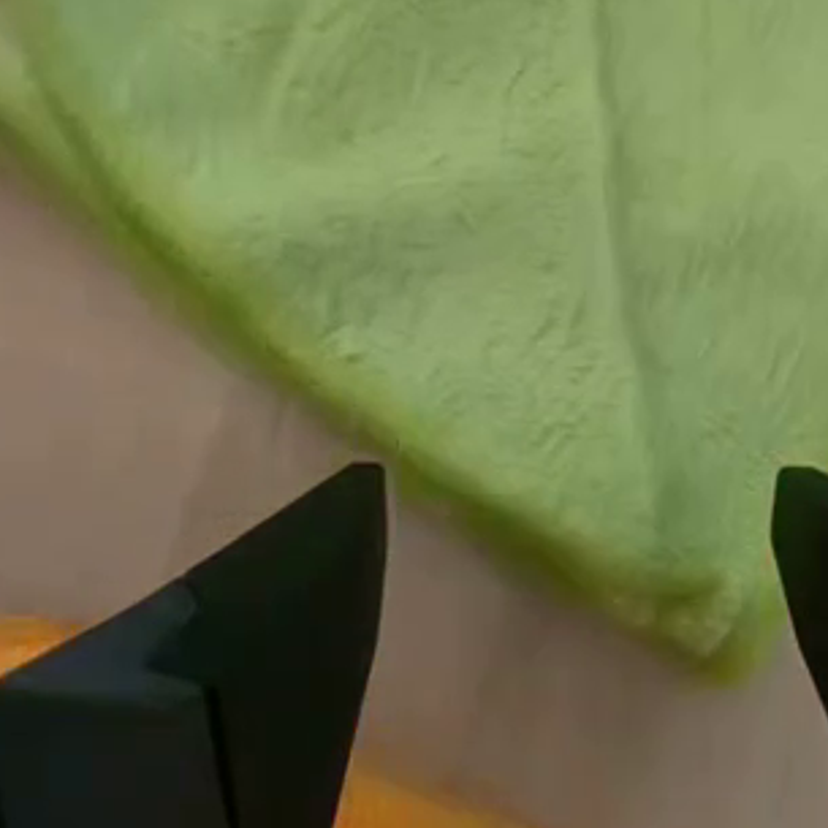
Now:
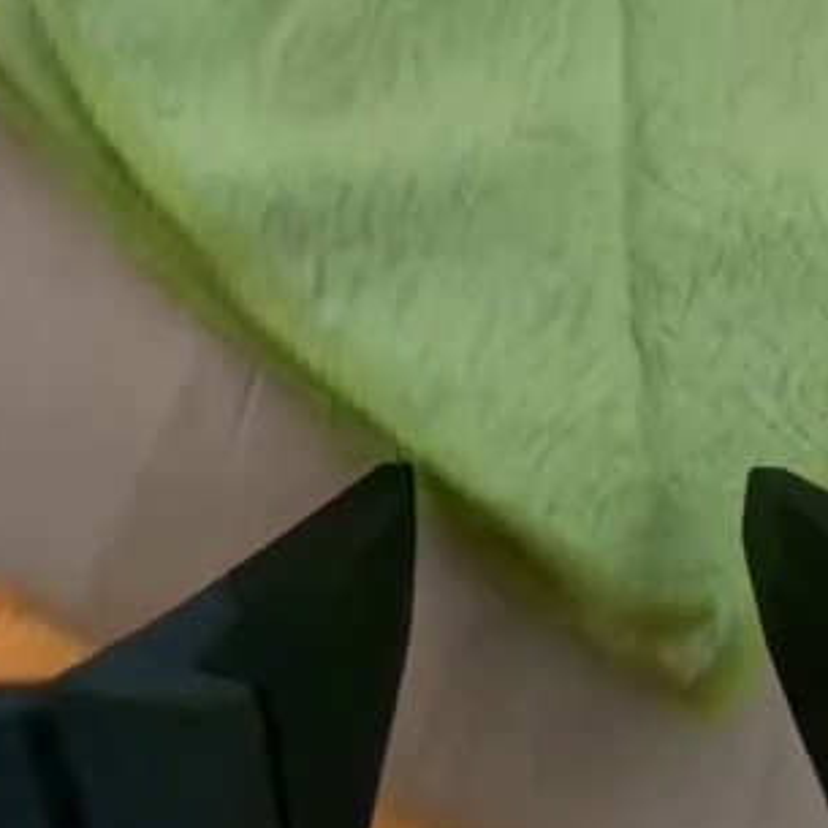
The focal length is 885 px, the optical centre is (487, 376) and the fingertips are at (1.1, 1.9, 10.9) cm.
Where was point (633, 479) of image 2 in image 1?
[638, 469]
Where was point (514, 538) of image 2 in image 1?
[530, 531]
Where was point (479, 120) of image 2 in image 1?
[470, 147]
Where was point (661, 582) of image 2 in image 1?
[671, 561]
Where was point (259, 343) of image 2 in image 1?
[284, 373]
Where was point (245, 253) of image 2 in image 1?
[263, 292]
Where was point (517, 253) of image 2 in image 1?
[515, 268]
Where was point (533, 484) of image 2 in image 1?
[545, 481]
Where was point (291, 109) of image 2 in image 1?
[296, 153]
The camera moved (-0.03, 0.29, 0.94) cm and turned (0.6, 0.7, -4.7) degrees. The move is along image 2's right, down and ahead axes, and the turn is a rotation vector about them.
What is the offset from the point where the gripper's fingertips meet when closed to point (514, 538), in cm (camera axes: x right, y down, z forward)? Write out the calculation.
Same point in image 1: (530, 531)
Lens distortion: small
Corrected for the turn = (530, 531) rotated by (-0.6, -0.7, 4.7) degrees = (506, 543)
Parallax in x = 506 - 514 = -8 px, too small to triangulate
Depth ≈ 11.5 cm
Right of the camera = (x - centre x) * depth / focal length = (514 - 487) * 11.5 / 885 = 0.4 cm
Down from the camera = (y - centre y) * depth / focal length = (538 - 376) * 11.5 / 885 = 2.1 cm
From the fingertips = (right, down, depth) - fingertips = (0.4, 2.1, 11.5) - (1.1, 1.9, 10.9) = (-0.7, 0.2, 0.6) cm
Is that point where the fingertips would close? yes
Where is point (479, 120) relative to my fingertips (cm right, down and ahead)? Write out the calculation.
Same point in image 1: (470, 147)
Lens distortion: small
Corrected for the turn = (470, 147) rotated by (-0.6, -0.7, 4.7) degrees = (478, 156)
Parallax in y = 156 - 120 = 36 px
Pixels from centre = 156 - 376 = -220 px
Depth = (focal length * move down - pixels from centre * move ahead) / parallax = (885 * 0.29 - (-220) * 0.94) / 36 = (256.65 - (-206.8)) / 36 = 463.45 / 36 = 12.9 cm
Right of the camera = (x - centre x) * depth / focal length = (479 - 487) * 12.9 / 885 = -0.1 cm
Down from the camera = (y - centre y) * depth / focal length = (120 - 376) * 12.9 / 885 = -3.7 cm
From the fingertips = (right, down, depth) - fingertips = (-0.1, -3.7, 12.9) - (1.1, 1.9, 10.9) = (-1.2, -5.6, 2.0) cm
Is that point where the fingertips would close? no
